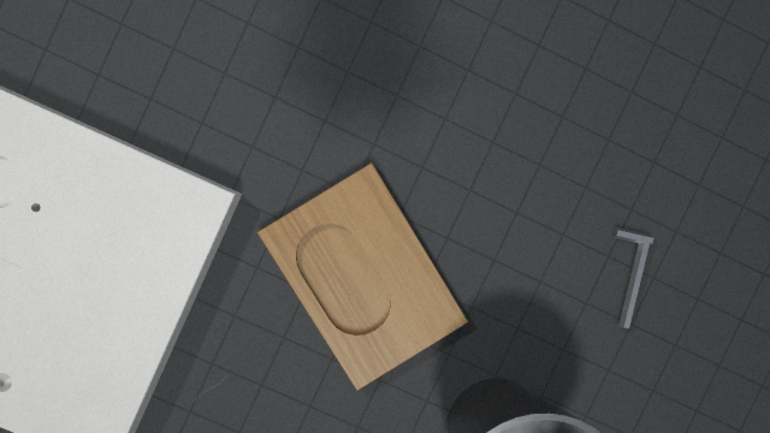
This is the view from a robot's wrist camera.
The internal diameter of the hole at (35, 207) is 0.005 meters.
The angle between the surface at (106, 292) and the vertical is 90 deg.
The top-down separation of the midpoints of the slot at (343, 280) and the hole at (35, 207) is 0.170 meters.
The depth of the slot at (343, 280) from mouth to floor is 0.004 meters.
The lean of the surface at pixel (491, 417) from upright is 10 deg.
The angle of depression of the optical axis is 86 deg.
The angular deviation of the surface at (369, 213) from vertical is 90 deg.
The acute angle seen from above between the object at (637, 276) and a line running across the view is 78 deg.
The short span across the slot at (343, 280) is 0.038 meters.
